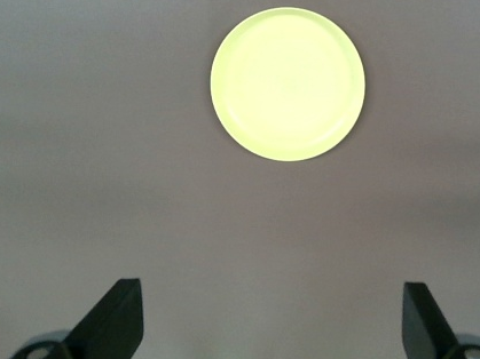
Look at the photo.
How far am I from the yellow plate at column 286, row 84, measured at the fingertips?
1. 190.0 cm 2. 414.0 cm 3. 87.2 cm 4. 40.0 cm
4.
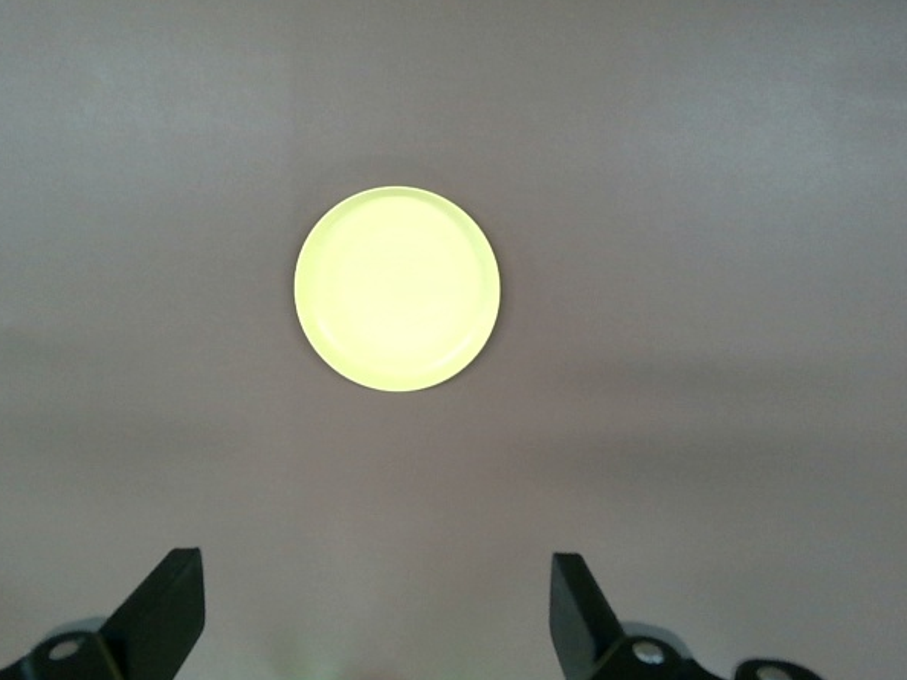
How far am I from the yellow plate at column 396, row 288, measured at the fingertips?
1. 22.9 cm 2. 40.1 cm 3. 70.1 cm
2.
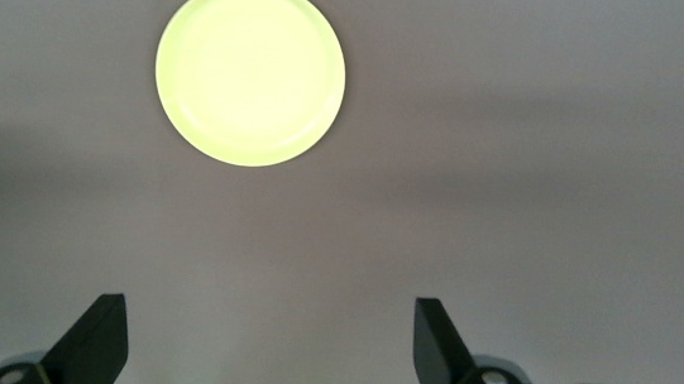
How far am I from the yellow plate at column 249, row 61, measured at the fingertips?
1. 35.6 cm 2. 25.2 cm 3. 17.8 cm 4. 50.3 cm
1.
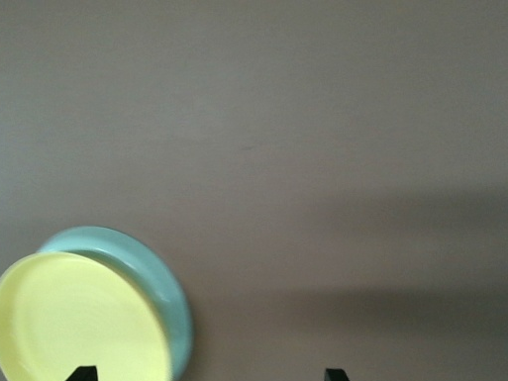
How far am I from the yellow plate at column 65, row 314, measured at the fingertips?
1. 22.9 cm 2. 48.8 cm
1.
